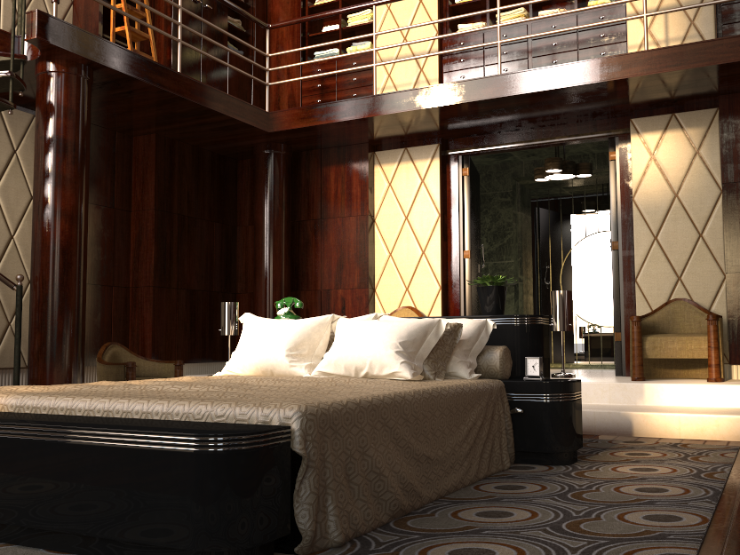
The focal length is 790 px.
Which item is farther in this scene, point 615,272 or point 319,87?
point 319,87

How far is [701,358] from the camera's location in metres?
4.94

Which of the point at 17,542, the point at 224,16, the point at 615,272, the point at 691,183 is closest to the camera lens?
the point at 17,542

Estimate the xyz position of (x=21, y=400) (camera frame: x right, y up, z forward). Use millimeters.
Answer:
(-1074, -381, 2451)

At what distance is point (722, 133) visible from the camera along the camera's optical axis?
17.4 feet

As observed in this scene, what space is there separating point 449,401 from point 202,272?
428cm

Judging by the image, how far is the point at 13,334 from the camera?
535 cm

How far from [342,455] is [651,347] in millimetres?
3505

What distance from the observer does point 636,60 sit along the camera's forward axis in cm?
497

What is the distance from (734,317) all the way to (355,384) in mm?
3382

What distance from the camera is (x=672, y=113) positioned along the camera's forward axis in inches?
220

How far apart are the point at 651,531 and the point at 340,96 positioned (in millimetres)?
5376

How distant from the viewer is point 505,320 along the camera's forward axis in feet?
12.2

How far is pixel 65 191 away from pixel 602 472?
334 centimetres

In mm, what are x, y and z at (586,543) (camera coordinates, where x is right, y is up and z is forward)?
(568, -696, 2054)

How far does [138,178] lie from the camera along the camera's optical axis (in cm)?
633

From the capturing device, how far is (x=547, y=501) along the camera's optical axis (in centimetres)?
260

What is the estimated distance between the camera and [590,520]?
7.57 feet

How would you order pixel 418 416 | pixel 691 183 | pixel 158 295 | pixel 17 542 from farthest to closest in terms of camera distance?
pixel 158 295 > pixel 691 183 > pixel 418 416 > pixel 17 542

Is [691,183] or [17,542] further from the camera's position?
[691,183]

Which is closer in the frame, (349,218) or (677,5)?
(677,5)

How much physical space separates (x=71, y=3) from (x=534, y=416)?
4.68m

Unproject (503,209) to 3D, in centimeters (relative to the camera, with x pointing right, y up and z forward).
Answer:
(132, 68, 776)
